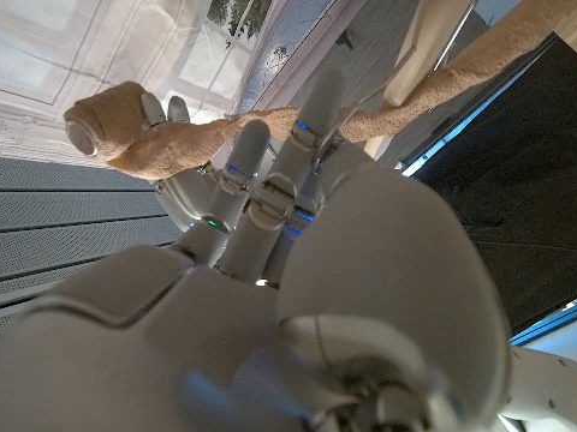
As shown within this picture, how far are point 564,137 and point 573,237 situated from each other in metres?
0.357

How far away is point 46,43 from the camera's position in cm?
40.4

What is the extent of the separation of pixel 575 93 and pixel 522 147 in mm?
281

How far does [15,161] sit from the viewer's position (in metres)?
1.230

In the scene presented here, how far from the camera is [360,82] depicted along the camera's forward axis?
5.939ft

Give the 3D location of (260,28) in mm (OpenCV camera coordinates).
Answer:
(-66, -407, 642)

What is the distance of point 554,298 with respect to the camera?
111.4 cm

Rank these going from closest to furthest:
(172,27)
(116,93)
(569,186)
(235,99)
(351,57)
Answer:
(116,93) < (172,27) < (235,99) < (569,186) < (351,57)

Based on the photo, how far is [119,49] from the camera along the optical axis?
46.5 cm

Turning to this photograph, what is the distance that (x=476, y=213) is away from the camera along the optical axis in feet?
3.854

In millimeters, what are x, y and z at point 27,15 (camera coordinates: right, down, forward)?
(-348, -247, 365)

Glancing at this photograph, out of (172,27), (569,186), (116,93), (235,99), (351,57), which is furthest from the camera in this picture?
(351,57)

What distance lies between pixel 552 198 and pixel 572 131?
0.777 ft

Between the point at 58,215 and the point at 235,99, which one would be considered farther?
the point at 58,215

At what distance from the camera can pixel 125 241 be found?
139.6 centimetres

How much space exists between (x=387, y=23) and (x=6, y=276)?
2230 mm

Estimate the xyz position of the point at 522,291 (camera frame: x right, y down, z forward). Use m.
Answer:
(1.013, 0.302, 1.149)

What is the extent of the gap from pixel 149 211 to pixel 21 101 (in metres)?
1.231

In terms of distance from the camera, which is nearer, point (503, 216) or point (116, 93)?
point (116, 93)

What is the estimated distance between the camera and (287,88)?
3.012 feet

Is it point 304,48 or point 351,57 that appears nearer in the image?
point 304,48

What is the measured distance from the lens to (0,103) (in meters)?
0.453

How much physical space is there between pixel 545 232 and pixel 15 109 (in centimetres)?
163.5
